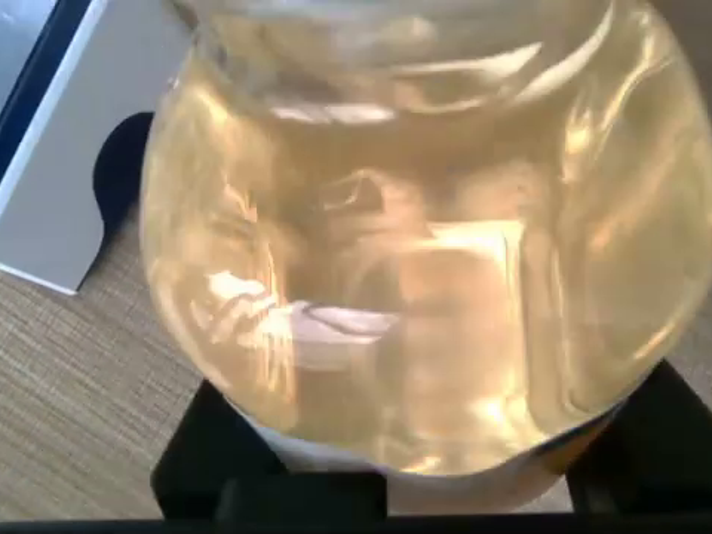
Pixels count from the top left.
the point at x=31, y=89 or the point at x=27, y=306 in front	The point at x=31, y=89
the point at x=709, y=89 camera range	18.3 cm
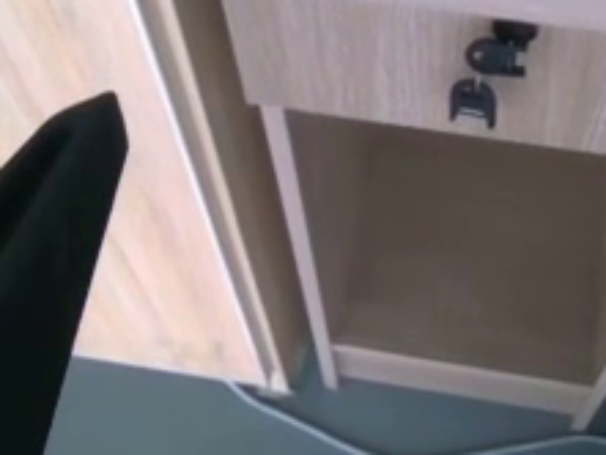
the point at x=497, y=34 or the point at x=368, y=360 in front	The point at x=497, y=34
the point at x=401, y=289 camera range	86.0 cm
